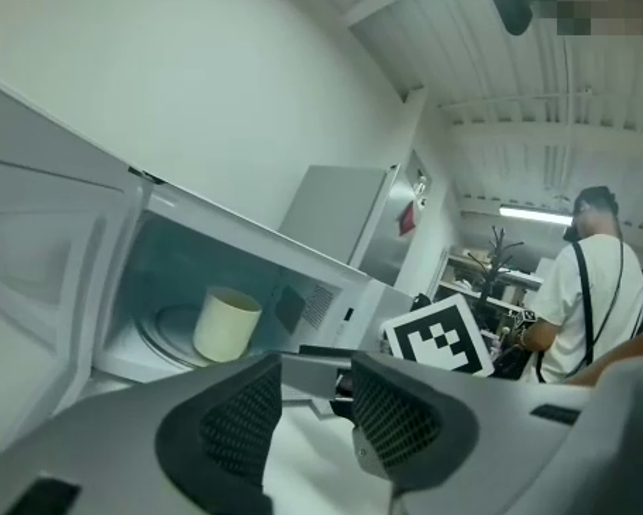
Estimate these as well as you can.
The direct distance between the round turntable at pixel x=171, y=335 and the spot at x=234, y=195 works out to 94.1 centimetres.
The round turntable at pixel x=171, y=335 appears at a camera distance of 28.2 centimetres.
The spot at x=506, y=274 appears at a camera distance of 244.8 centimetres.
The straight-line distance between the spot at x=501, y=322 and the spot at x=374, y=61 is 330.8 centimetres.
